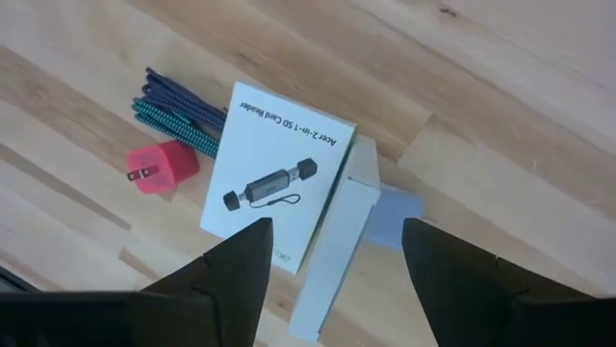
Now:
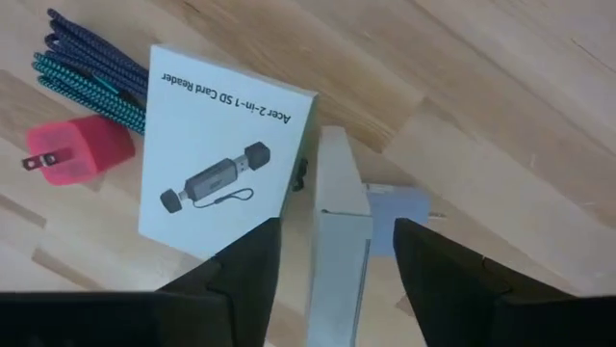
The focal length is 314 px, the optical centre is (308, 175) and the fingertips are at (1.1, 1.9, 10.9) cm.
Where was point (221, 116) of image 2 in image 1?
[282, 137]
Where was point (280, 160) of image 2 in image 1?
[324, 173]
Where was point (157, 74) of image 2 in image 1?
[236, 103]
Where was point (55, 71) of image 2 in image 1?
[147, 110]
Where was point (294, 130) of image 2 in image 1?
[338, 151]
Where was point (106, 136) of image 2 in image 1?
[180, 156]
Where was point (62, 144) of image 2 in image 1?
[150, 162]
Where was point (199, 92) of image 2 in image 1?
[268, 117]
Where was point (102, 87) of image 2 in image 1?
[179, 119]
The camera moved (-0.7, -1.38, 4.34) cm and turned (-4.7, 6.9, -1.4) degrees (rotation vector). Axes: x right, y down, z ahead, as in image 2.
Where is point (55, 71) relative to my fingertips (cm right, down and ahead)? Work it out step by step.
Match in image 1: (147, 110)
Lens distortion: small
Corrected for the turn = (147, 110) rotated by (4.7, -6.9, 1.4) degrees = (94, 72)
Shift in x = 94 − 55 = 39 px
Pixels from centre = 94 − 308 = -214 px
Depth = (focal length × move right − pixels from centre × move ahead) ÷ shift = (314 × (-0.7) − (-214) × 4.34) ÷ 39 = (-219.8 − (-928.76)) ÷ 39 = 708.96 ÷ 39 = 18.2 cm
Right of the camera ≈ -14.9 cm
Down from the camera ≈ -6.1 cm
Offset = (right, down, depth) − fingertips = (-14.9, -6.1, 18.2) − (1.1, 1.9, 10.9) = (-16.0, -8.0, 7.3) cm
Between the fingers? no
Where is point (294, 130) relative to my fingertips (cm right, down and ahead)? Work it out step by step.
Match in image 1: (338, 151)
Lens distortion: small
Corrected for the turn = (338, 151) rotated by (4.7, -6.9, 1.4) degrees = (301, 125)
Shift in x = 301 − 294 = 7 px, too small to triangulate
Depth ≈ 14.8 cm
Right of the camera = (x − centre x) × depth ÷ focal length = (294 − 308) × 14.8 ÷ 314 = -0.7 cm
Down from the camera = (y − centre y) × depth ÷ focal length = (130 − 175) × 14.8 ÷ 314 = -2.1 cm
Offset = (right, down, depth) − fingertips = (-0.7, -2.1, 14.8) − (1.1, 1.9, 10.9) = (-1.8, -4.0, 3.9) cm
Between the fingers? no
